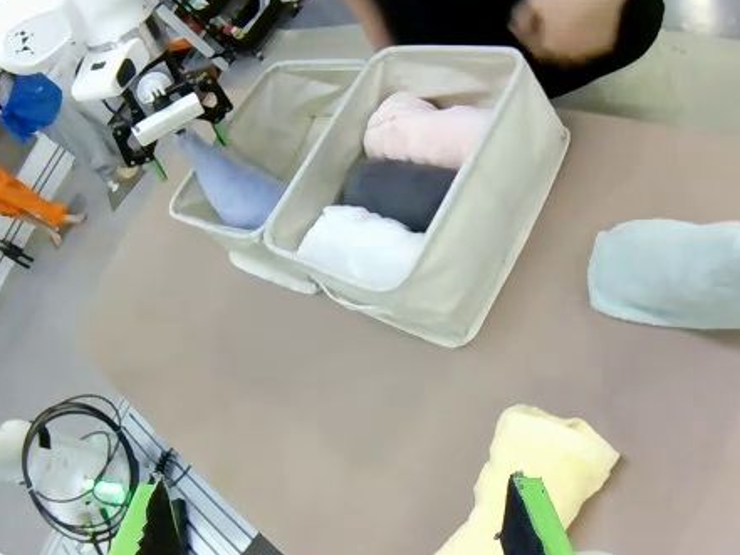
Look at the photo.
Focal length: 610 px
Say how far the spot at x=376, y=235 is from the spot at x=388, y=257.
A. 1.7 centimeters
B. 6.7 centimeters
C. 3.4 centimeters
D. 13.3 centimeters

C.

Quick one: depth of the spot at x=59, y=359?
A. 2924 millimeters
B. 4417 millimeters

A.

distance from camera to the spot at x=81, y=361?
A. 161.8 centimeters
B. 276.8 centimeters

B.

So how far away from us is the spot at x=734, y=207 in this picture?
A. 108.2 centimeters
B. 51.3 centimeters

B.

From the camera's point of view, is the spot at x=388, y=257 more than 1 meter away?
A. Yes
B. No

B.

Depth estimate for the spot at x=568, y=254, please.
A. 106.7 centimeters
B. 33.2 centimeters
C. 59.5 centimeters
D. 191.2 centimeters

C.

